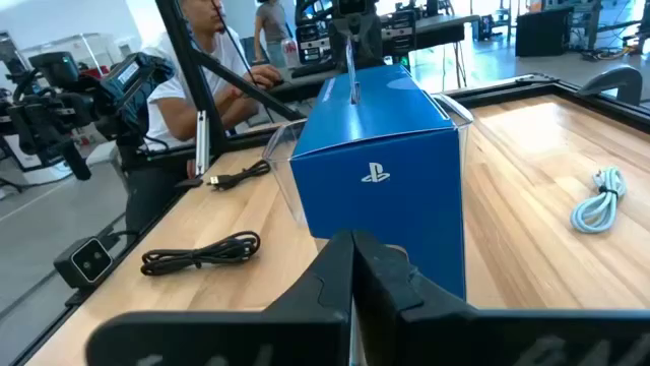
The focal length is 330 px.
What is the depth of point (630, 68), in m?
0.531
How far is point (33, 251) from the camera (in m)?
2.341
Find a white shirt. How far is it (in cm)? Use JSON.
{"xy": [173, 89], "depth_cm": 82.0}
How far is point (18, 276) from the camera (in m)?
2.075
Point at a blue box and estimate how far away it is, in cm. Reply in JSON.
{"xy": [376, 159], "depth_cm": 12.3}
